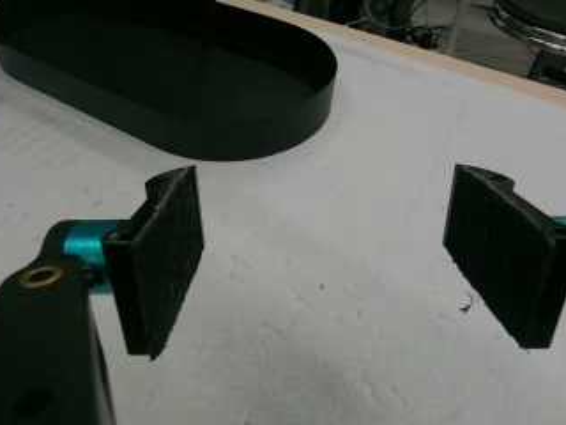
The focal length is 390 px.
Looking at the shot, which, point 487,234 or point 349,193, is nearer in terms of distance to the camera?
point 487,234

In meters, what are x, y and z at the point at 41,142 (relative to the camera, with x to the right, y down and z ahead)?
(-0.151, -0.044, 0.244)

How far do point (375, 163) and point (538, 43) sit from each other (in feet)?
2.619

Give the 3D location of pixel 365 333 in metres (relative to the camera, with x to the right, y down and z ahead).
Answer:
(0.035, 0.052, 0.164)

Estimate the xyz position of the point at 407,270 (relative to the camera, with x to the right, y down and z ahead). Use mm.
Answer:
(61, 28, 187)

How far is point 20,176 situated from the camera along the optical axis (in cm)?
22.3

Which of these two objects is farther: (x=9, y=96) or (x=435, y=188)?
(x=9, y=96)

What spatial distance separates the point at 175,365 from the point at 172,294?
0.078m

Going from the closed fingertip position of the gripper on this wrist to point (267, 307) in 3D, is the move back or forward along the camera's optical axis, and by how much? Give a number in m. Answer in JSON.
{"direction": "forward", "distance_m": 0.059}

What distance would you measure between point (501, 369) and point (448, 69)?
267 millimetres

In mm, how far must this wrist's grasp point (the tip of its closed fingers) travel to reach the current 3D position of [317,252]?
82

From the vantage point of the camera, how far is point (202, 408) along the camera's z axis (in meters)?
0.142

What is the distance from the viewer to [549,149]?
10.23 inches

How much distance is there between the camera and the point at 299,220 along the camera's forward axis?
20.7 centimetres

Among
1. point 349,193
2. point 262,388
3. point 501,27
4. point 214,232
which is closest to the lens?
point 262,388

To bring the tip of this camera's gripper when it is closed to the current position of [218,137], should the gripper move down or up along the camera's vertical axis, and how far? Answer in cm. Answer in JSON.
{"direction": "up", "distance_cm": 5.0}

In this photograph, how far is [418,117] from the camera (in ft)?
0.920

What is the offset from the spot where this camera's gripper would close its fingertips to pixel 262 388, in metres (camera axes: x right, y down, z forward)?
(-0.020, 0.061, 0.036)

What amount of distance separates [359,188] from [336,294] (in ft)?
0.245

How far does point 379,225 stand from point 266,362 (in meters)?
0.094

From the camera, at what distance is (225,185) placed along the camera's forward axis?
8.79 inches

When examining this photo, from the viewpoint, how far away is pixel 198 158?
0.237m

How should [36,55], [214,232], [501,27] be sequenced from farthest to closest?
1. [501,27]
2. [36,55]
3. [214,232]

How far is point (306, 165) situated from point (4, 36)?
0.949 ft

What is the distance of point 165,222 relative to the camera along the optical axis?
86 mm

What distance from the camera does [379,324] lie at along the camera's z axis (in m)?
0.167

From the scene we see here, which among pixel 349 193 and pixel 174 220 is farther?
pixel 349 193
